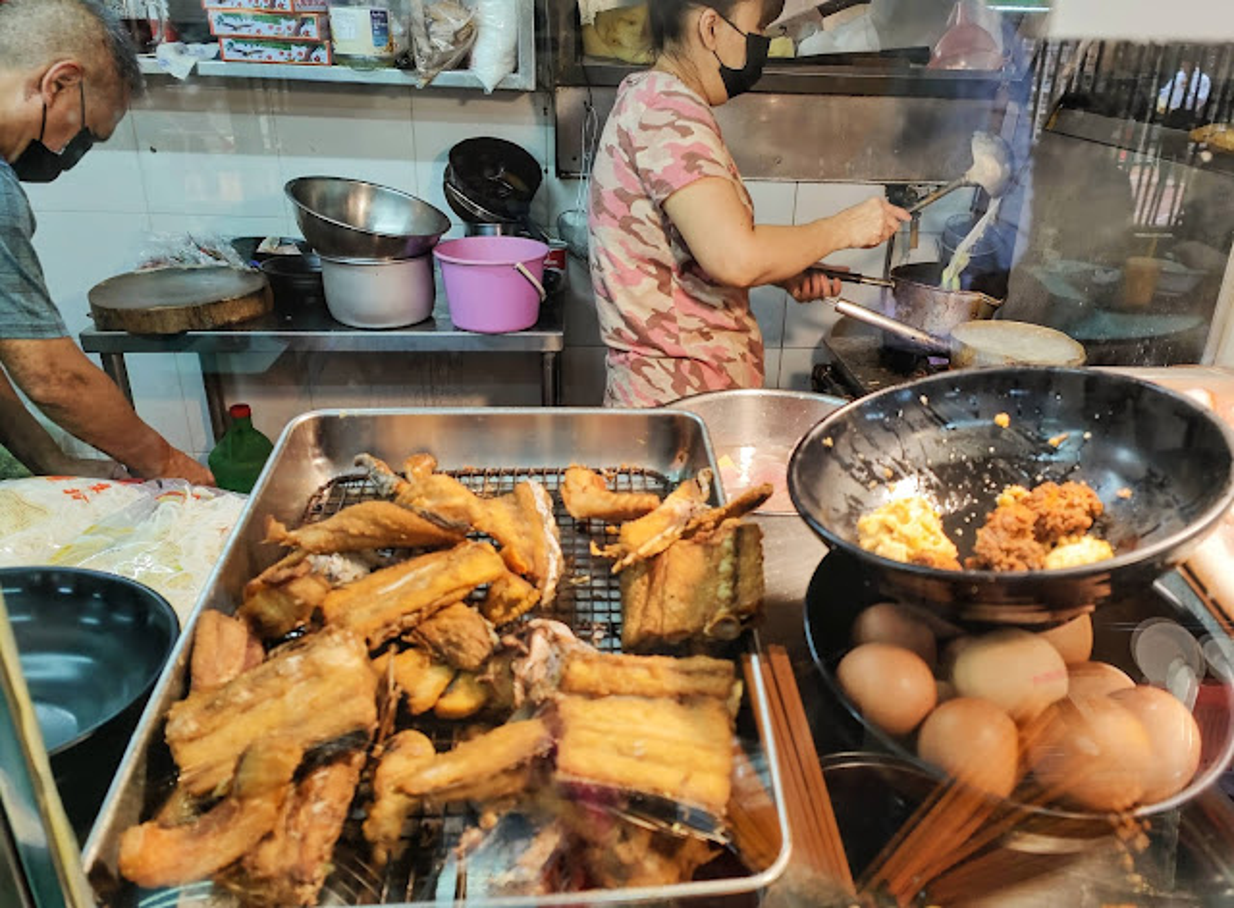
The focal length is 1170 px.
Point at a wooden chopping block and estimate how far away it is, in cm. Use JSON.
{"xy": [180, 299], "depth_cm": 250.3}
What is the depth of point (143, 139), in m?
2.892
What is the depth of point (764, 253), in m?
2.086
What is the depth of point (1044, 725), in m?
1.031
